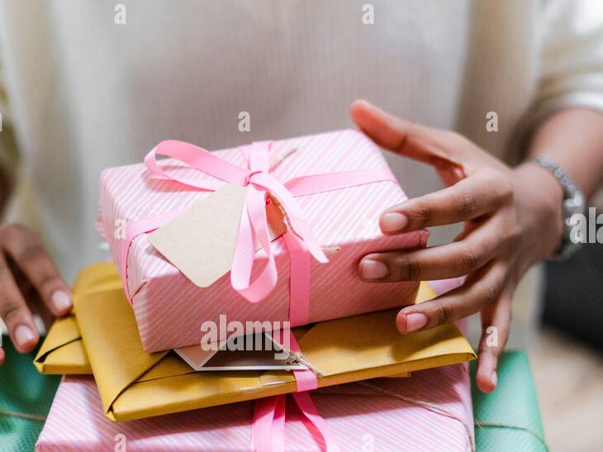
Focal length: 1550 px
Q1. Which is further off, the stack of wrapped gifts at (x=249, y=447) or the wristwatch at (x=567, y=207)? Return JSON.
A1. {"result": "wristwatch"}

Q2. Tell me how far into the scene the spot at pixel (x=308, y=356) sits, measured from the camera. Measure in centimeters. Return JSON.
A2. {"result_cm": 87.6}

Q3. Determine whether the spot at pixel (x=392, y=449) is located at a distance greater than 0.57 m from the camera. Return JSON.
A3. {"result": true}

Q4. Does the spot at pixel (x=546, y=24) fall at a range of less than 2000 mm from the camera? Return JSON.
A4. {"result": true}

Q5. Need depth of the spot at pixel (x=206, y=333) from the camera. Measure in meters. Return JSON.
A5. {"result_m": 0.876}

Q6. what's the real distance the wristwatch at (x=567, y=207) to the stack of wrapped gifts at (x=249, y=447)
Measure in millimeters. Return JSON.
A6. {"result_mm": 325}

